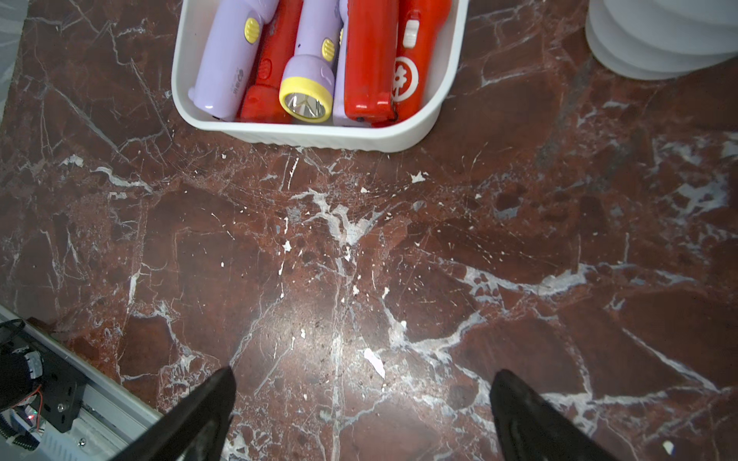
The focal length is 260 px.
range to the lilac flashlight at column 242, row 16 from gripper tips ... 0.262 meters
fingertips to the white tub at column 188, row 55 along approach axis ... 0.220 meters
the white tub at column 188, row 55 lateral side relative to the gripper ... left
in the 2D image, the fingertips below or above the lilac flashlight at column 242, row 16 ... below
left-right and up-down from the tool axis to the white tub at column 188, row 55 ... 0.162 meters to the left; 0.118 meters up
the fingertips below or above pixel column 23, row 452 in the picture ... above
